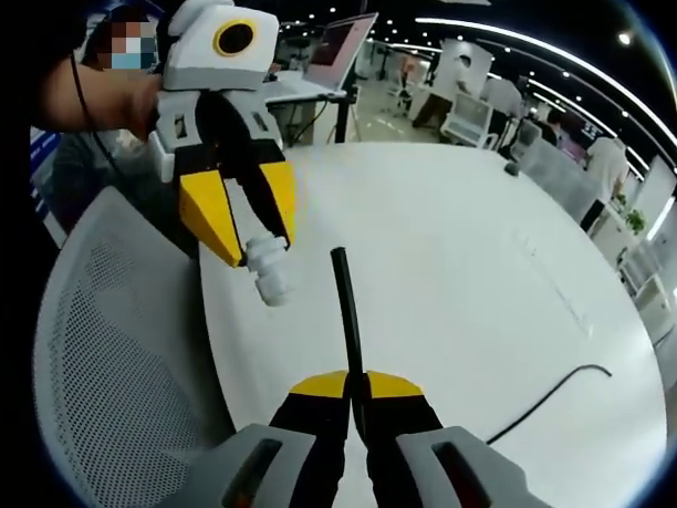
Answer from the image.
Work out which of pixel column 417, row 325 and pixel column 220, row 85 is closer to the camera.
Answer: pixel column 220, row 85
I want to know how far pixel column 249, row 113 is from pixel column 279, row 322. Answer in centimetres.
Answer: 20.8
What depth does the camera see pixel column 444, row 177 at, in centimetres?
Answer: 54.3
